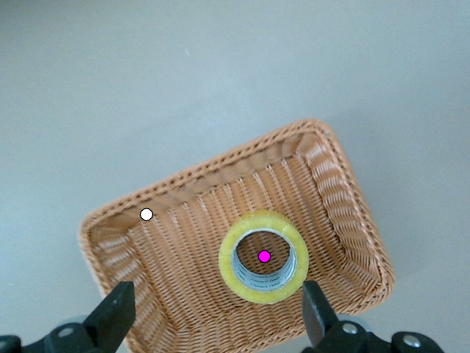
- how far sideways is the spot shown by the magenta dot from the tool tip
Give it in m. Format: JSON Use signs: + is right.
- {"right_m": 0.048}
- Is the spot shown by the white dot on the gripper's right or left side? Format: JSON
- {"value": "left"}
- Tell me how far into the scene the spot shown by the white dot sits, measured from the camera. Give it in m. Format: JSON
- {"value_m": 0.393}
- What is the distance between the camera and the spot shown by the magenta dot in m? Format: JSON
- {"value_m": 0.405}
